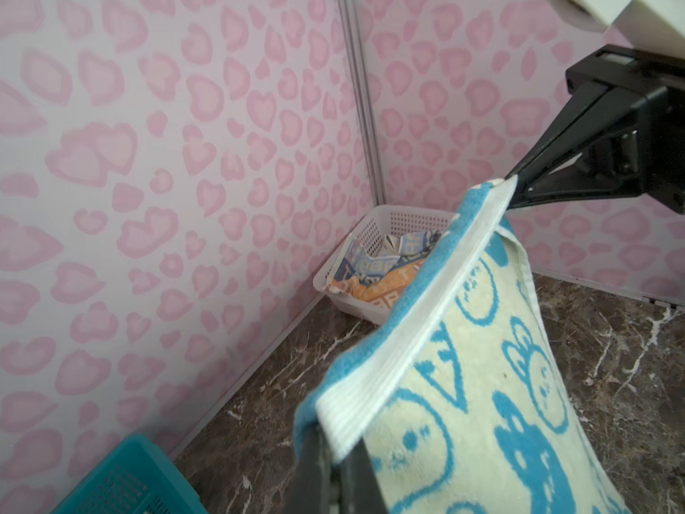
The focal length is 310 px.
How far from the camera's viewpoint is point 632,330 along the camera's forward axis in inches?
23.56

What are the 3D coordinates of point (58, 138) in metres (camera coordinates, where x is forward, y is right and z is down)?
(0.406, -0.387, -0.151)

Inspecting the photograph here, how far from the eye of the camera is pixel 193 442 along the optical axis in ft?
2.028

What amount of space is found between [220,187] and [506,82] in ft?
1.987

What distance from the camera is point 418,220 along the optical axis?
86.0 centimetres

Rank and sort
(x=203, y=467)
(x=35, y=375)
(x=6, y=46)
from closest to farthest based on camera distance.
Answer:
(x=6, y=46)
(x=35, y=375)
(x=203, y=467)

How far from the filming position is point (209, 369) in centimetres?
66.0

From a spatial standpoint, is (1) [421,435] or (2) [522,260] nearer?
(1) [421,435]

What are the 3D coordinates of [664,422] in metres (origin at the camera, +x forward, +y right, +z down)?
(0.488, 0.479, 0.230)

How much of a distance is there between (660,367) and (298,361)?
0.654 meters

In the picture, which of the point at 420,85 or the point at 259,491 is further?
the point at 420,85

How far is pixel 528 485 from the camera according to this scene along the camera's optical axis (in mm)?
145

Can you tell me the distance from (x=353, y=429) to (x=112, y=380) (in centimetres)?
61.1

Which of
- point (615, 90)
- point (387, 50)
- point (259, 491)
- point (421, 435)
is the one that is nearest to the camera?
point (421, 435)

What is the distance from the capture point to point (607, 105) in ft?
0.600

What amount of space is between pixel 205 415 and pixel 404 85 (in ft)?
2.757

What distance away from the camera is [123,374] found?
20.94 inches

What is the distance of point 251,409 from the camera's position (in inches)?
25.39

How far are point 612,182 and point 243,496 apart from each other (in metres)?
0.633

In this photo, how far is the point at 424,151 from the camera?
826mm

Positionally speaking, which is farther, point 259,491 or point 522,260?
point 259,491

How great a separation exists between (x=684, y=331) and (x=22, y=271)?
1059 mm

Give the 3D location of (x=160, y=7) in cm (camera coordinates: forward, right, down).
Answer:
(45.9, -28.0, -35.8)
